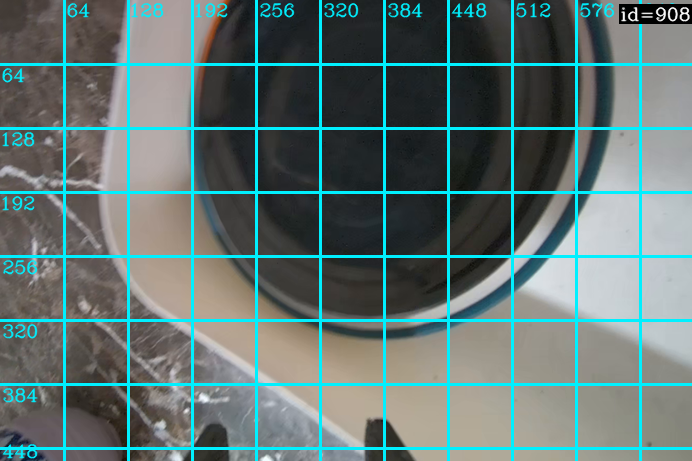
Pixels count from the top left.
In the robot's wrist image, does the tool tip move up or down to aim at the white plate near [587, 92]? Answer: up
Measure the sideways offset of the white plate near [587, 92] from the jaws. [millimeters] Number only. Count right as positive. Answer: 101
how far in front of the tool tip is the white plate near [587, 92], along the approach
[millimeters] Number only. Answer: 66
